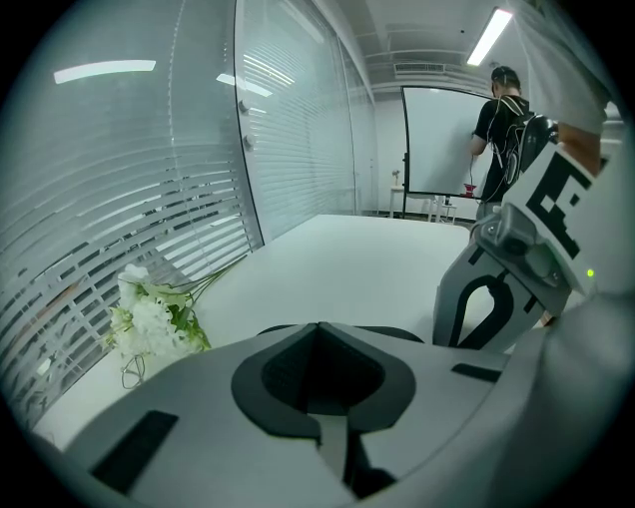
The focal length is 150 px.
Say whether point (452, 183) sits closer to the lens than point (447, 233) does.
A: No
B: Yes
A
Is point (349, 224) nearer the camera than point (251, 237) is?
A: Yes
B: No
B
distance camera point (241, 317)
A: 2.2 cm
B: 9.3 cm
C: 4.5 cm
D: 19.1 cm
D
